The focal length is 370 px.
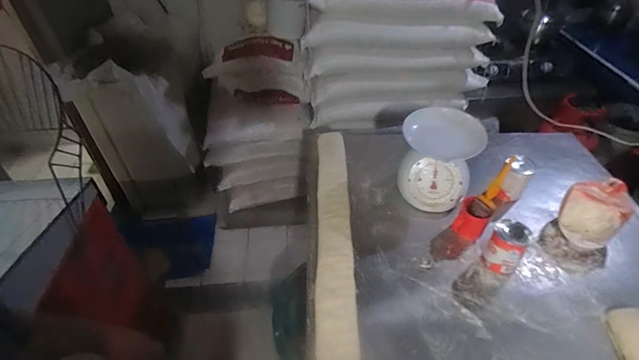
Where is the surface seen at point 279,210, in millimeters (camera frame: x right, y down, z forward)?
(-216, 163, 1980)

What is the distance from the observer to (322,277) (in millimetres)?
804

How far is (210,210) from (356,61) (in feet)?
3.672

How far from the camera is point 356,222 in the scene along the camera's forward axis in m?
0.916

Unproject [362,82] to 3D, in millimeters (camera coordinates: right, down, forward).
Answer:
(180, -404, 1538)

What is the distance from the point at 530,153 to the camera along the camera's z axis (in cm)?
111.1

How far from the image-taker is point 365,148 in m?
1.112

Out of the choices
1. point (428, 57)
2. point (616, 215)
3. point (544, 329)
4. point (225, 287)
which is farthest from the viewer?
point (225, 287)

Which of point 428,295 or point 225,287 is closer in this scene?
point 428,295

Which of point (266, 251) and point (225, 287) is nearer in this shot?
point (225, 287)

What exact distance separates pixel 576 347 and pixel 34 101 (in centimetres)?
149.3

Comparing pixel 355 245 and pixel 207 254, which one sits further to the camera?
pixel 207 254

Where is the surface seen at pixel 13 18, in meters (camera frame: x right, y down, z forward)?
(-1.796, -0.951, 2.171)

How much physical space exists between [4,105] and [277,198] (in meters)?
1.177

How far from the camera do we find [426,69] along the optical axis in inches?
59.60

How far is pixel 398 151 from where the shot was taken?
1084 millimetres

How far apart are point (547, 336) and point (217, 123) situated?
146.5cm

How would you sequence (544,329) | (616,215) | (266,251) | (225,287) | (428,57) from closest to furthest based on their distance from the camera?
(544,329) → (616,215) → (428,57) → (225,287) → (266,251)

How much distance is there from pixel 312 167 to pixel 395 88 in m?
0.616

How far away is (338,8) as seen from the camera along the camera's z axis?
53.61 inches

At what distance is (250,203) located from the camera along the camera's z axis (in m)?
1.974

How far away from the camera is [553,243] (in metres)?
0.880

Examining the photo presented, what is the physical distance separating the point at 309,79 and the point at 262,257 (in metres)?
0.979
